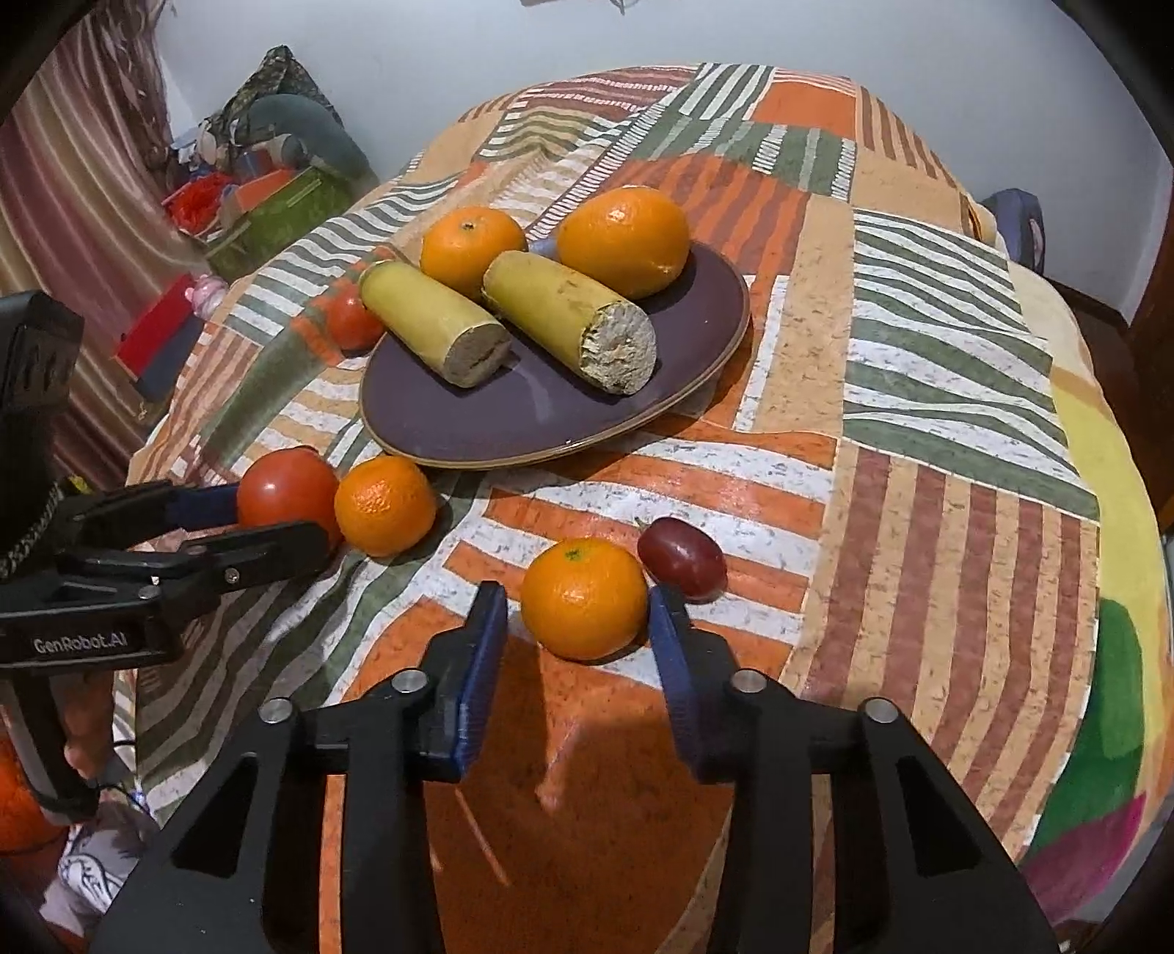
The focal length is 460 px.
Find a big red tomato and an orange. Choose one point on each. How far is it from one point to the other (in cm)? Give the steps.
Big red tomato: pixel (287, 485), depth ≈ 14.3 cm
Orange: pixel (585, 591), depth ≈ 10.7 cm
Gap in the image plane ≈ 11.1 cm
Depth gap = 14.3 − 10.7 = 3.6 cm
Straight-line distance = √(gap in the image plane² + depth gap²) = √(11.1² + 3.6²) = 11.7 cm
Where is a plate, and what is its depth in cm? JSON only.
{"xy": [532, 412], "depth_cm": 18.3}
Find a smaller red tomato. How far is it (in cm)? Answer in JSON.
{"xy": [352, 326], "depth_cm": 25.5}
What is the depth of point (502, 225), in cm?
22.1
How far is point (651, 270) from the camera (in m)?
0.188
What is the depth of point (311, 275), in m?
0.336
